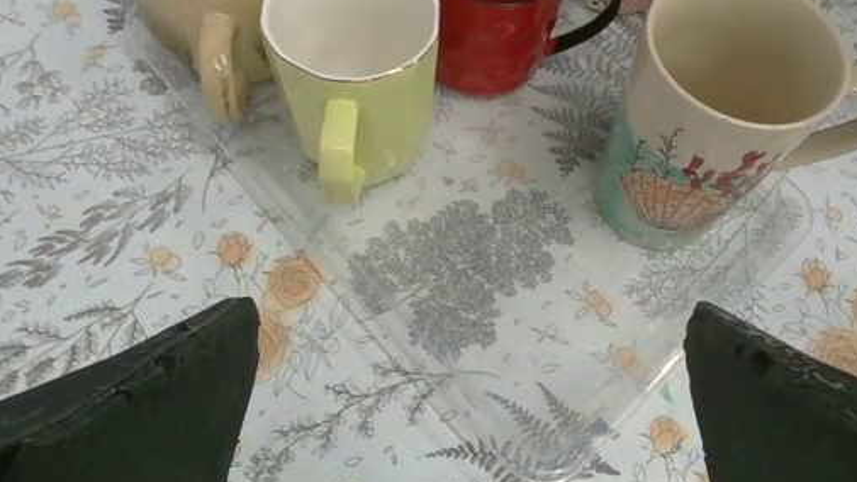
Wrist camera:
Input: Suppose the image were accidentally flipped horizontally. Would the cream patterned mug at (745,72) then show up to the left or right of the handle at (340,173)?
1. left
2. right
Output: 1.
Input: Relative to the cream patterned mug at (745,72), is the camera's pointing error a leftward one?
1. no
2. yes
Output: 2.
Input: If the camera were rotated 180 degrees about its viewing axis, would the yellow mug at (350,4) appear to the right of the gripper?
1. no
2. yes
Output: 2.
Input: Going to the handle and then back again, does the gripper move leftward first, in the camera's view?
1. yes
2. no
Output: 1.
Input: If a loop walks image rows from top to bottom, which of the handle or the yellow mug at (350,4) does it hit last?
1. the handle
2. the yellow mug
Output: 1.
